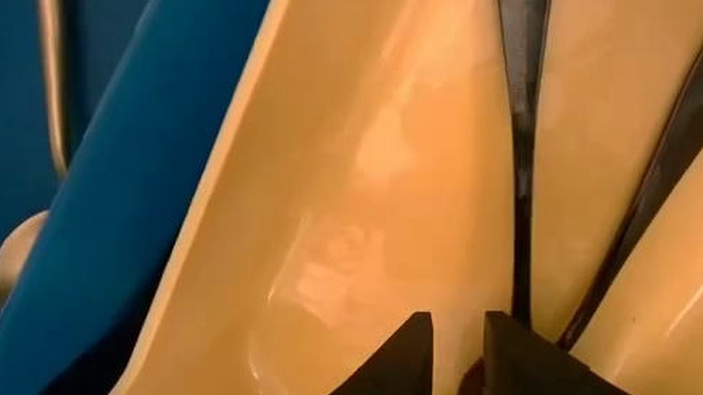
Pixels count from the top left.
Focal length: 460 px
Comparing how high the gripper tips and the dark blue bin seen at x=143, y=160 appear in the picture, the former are lower.
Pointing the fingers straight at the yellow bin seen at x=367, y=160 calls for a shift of 0.02 m to the left and 0.04 m up.
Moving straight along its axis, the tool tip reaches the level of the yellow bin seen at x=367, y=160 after 0.03 m.
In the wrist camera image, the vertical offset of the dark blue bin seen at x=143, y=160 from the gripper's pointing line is 0.04 m up.
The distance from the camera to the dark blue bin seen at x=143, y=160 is 0.09 m.
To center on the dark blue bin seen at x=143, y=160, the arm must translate left.
